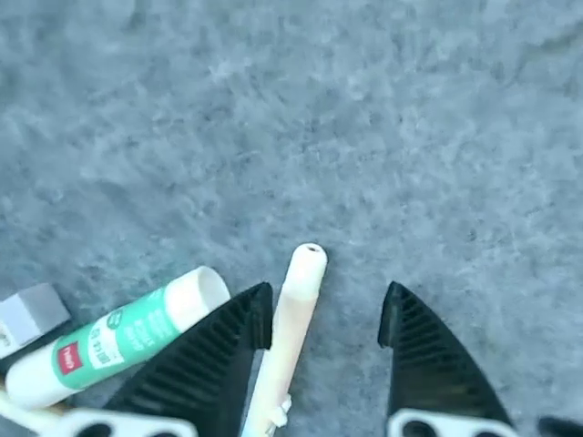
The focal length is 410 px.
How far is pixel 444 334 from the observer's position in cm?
10.2

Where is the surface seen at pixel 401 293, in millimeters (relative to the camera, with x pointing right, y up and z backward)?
(29, -22, -121)

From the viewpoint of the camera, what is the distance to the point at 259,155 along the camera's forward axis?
0.13m

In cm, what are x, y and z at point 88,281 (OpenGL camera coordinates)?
(-7.8, -2.3, -15.0)

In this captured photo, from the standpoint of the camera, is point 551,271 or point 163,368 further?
point 551,271

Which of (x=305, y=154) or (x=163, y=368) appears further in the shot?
(x=305, y=154)

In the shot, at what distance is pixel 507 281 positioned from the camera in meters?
0.14

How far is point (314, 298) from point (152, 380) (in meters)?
0.06

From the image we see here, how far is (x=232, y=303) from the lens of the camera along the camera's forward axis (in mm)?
114

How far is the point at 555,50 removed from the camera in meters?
0.11

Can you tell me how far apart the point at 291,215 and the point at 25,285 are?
10.4 centimetres

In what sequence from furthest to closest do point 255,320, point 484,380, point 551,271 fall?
point 551,271 > point 255,320 > point 484,380

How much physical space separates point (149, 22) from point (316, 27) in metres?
0.05

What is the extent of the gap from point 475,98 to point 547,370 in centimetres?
10.4

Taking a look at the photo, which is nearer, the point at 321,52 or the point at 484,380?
the point at 484,380

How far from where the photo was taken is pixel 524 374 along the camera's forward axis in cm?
15.2

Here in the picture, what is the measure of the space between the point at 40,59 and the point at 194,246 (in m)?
0.07

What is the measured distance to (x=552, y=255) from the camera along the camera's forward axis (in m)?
0.14

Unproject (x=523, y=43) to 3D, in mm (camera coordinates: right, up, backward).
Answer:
(61, 48, -113)

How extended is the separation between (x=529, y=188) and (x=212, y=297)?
4.19 inches

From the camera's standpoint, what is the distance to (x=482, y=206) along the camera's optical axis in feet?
0.43

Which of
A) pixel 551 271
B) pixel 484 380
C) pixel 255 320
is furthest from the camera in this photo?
pixel 551 271

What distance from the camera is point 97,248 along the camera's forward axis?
14.5cm
